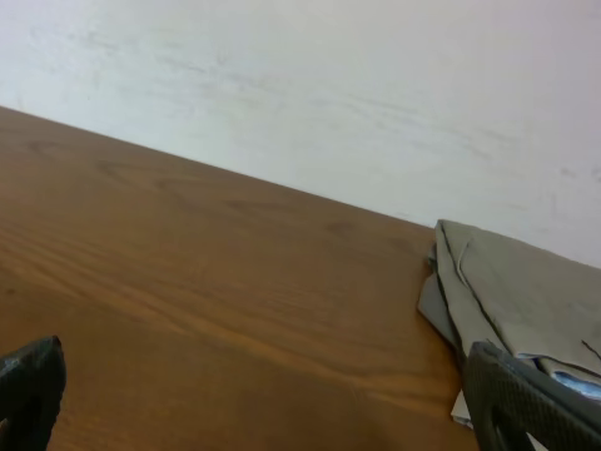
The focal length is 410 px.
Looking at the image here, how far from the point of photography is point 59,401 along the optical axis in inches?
3.55

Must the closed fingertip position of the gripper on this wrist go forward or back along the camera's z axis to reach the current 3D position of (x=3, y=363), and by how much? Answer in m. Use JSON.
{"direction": "back", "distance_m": 0.023}

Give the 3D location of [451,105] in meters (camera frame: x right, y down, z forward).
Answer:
(0.197, -0.158, 0.553)

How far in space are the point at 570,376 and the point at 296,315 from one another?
22.0cm

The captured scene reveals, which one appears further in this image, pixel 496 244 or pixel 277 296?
pixel 496 244

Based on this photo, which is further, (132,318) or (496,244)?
(496,244)

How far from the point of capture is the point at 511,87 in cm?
53.3

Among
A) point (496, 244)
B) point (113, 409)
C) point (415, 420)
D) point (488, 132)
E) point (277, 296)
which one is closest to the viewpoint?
point (113, 409)

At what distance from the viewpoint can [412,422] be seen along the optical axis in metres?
0.308

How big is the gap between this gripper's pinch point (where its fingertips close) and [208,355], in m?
0.238

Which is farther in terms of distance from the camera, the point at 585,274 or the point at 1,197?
the point at 585,274

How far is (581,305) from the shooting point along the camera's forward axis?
0.441 metres

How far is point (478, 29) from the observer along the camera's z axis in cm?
51.1

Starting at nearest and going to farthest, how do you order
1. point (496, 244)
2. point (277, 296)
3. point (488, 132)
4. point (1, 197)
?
point (277, 296) → point (1, 197) → point (496, 244) → point (488, 132)

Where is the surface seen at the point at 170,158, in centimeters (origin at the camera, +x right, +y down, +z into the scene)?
(-20.5, -10.6, 62.6)

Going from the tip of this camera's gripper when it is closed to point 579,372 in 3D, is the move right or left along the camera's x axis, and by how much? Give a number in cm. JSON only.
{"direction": "right", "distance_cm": 22.5}

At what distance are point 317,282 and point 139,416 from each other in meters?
0.226

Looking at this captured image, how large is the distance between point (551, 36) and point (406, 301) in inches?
14.20

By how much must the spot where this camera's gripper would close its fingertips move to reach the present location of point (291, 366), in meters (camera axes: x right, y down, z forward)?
(0.001, 0.078, 0.231)

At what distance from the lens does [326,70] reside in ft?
1.829

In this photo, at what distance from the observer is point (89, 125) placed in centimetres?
64.8

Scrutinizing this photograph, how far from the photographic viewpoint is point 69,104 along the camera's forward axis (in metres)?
0.637

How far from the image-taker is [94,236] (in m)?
0.407

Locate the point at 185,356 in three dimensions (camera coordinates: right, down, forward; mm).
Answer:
(-89, 101, 307)

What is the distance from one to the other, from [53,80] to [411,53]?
552 millimetres

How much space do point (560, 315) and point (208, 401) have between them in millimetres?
337

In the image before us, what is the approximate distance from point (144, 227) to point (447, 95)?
1.373ft
